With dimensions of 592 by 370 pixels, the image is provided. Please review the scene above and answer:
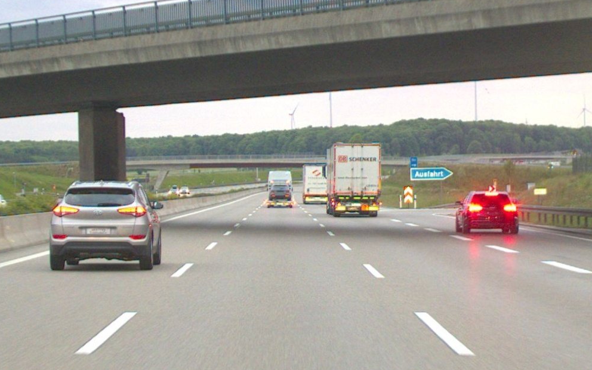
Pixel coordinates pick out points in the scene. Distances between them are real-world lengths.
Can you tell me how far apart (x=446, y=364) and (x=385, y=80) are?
6103 cm

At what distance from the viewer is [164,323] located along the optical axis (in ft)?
72.0

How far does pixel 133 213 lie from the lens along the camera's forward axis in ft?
114

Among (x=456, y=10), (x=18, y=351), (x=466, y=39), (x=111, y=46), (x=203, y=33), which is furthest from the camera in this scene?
(x=111, y=46)

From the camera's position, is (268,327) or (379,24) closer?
(268,327)

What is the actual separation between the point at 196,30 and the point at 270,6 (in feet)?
13.4

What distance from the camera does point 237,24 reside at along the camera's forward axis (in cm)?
7163

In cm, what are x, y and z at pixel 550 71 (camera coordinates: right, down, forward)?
(893, -396, 7170)

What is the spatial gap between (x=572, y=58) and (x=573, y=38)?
5.79ft

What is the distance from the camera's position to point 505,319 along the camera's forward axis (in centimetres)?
2287

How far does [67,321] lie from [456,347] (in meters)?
4.92

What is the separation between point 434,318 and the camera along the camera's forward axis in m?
23.0

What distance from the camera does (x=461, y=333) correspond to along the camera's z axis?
2065cm

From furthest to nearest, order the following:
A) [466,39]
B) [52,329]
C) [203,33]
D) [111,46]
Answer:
[111,46] → [203,33] → [466,39] → [52,329]

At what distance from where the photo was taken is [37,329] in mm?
20775

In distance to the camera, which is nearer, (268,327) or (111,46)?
(268,327)

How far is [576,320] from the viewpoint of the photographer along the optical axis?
2271 centimetres

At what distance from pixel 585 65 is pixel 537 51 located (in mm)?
4311

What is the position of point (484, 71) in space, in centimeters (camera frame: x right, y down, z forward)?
(664, -397, 7192)

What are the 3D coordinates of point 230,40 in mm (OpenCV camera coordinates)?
(-2307, -5061, 71955)

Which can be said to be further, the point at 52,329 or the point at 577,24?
the point at 577,24

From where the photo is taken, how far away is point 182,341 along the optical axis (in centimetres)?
1927

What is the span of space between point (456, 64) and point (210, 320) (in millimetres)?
47784
